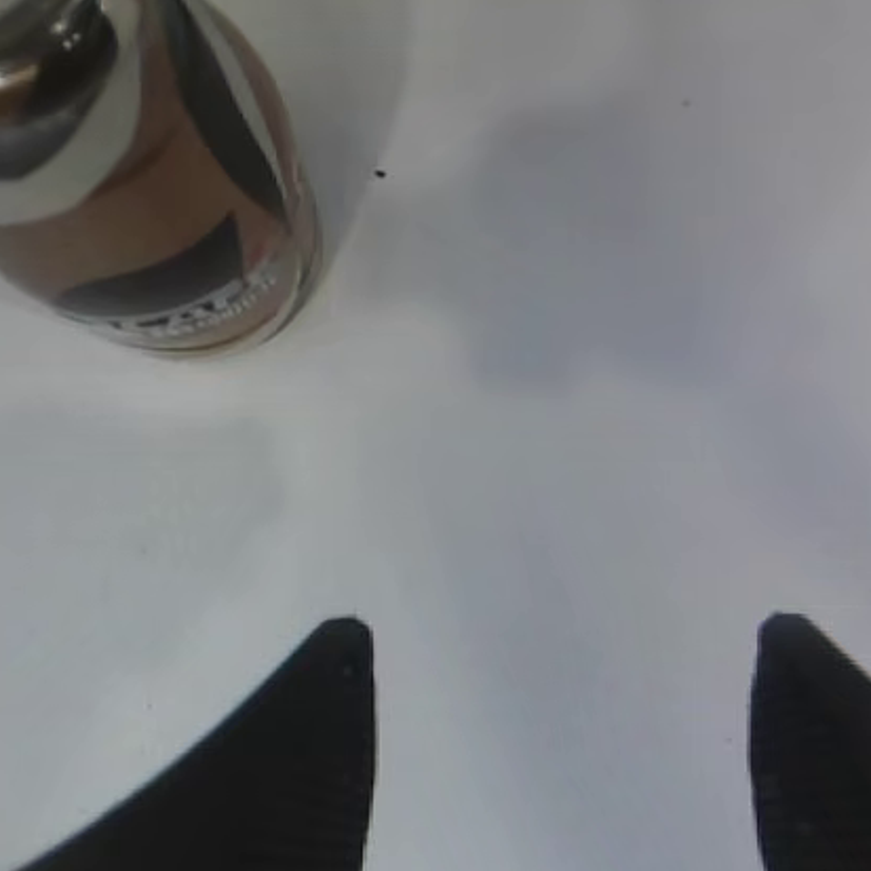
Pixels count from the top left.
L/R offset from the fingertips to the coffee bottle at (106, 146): 5.8 centimeters to the left
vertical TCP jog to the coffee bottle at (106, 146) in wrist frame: 5.7 centimeters up
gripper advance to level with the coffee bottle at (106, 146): 3.5 centimeters
